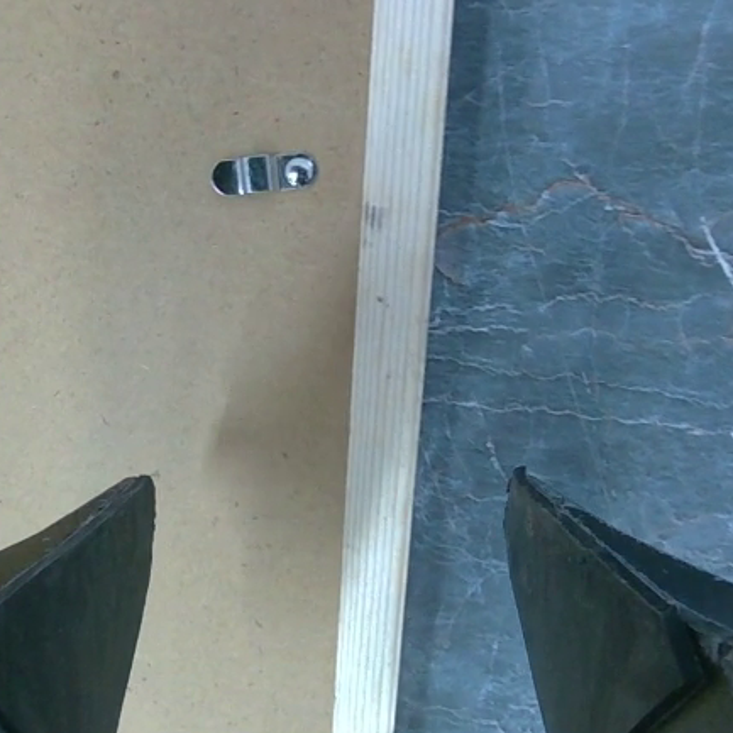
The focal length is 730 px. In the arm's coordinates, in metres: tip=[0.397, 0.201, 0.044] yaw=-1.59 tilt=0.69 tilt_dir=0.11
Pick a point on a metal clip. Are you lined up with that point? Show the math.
Metal clip: pixel (258, 173)
Where the gripper would land, going straight down: (342, 455)
Error right in the picture: about -0.019 m
Error up in the picture: about 0.066 m
Picture right, in the arm's axes = (cos(yaw), sin(yaw)) = (cos(-1.59), sin(-1.59)) = (-0.019, -1.000)
Picture up, in the arm's axes = (-sin(yaw), cos(yaw)) = (1.000, -0.019)
Move = error right * picture right + error up * picture up = -0.019 * (-0.019, -1.000) + 0.066 * (1.000, -0.019) = (0.066, 0.018) m
Target = tip + move = (0.397, 0.201) + (0.066, 0.018) = (0.463, 0.219) m
Length of the move = sqrt(0.066^2 + 0.018^2) = 0.068 m
Lined up (within 0.02 m)? 0.068 >= 0.02, so no
